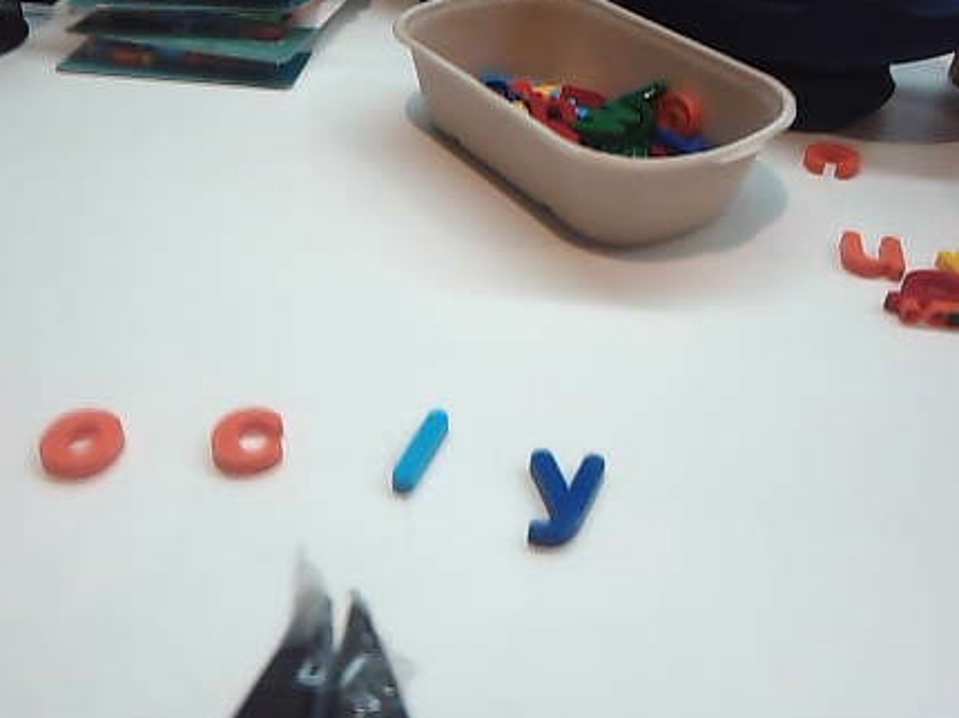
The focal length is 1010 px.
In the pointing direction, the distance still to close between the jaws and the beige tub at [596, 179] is 27.5cm.
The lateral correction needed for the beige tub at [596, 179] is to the right.
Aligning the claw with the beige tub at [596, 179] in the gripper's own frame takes 6.6cm to the right and 10.1cm down.
